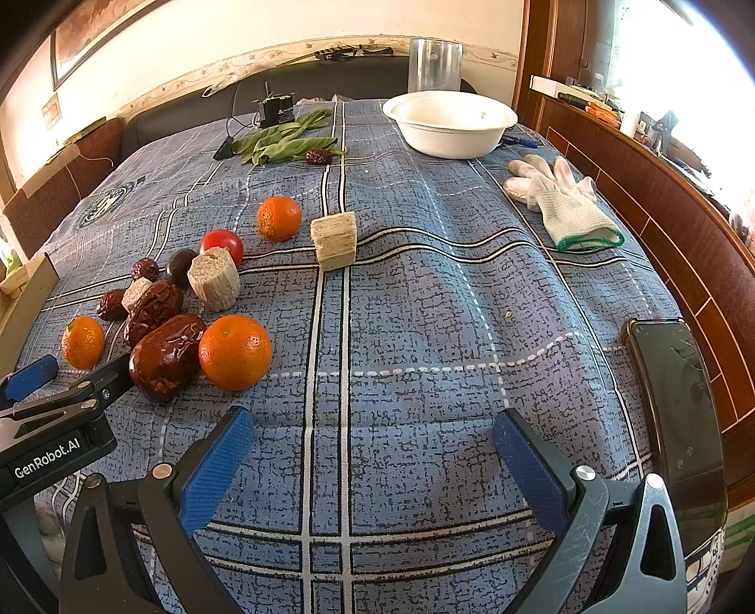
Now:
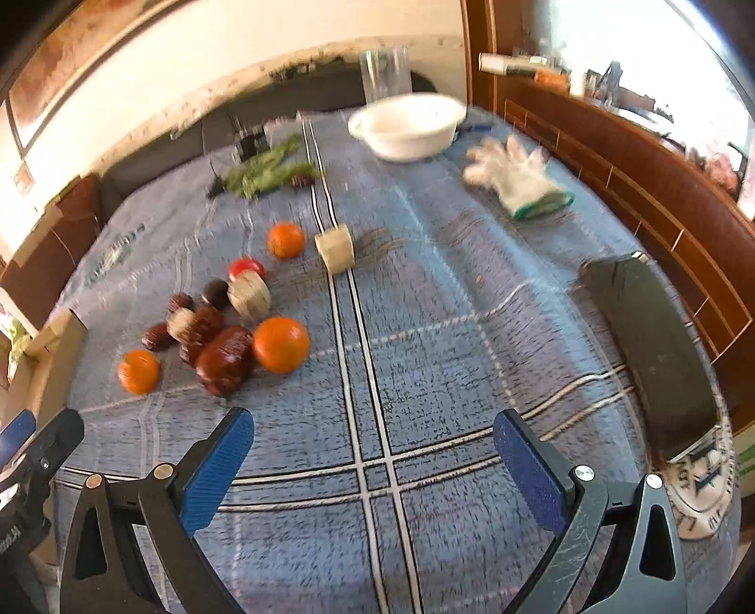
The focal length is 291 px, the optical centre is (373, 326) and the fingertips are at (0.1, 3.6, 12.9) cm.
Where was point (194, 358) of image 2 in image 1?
[134, 343]
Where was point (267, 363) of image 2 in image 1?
[211, 374]
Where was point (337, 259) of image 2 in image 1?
[334, 251]
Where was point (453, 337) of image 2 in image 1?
[464, 389]
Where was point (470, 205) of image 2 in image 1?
[509, 221]
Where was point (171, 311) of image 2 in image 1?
[133, 278]
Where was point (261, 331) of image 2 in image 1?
[213, 330]
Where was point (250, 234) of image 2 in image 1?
[243, 204]
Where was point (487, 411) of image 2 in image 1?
[489, 497]
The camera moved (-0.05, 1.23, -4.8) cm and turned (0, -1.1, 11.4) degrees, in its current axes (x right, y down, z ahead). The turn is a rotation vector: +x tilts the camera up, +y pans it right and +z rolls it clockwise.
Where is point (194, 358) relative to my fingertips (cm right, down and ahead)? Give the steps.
Match in image 1: (134, 343)
Lens distortion: too large to triangulate
Estimated depth ≈ 16.9 cm
Right of the camera ≈ -12.1 cm
Down from the camera ≈ 2.2 cm
From the fingertips = (right, down, depth) - fingertips = (-12.1, 2.2, 16.9) - (0.1, 3.6, 12.9) = (-12.2, -1.4, 4.0) cm
Would closing now pinch that exact spot? no
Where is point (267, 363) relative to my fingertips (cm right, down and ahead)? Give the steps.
Match in image 1: (211, 374)
Lens distortion: too large to triangulate
Estimated depth ≈ 15.6 cm
Right of the camera ≈ -5.9 cm
Down from the camera ≈ 2.1 cm
From the fingertips = (right, down, depth) - fingertips = (-5.9, 2.1, 15.6) - (0.1, 3.6, 12.9) = (-6.0, -1.5, 2.7) cm
Would closing now pinch that exact spot? no
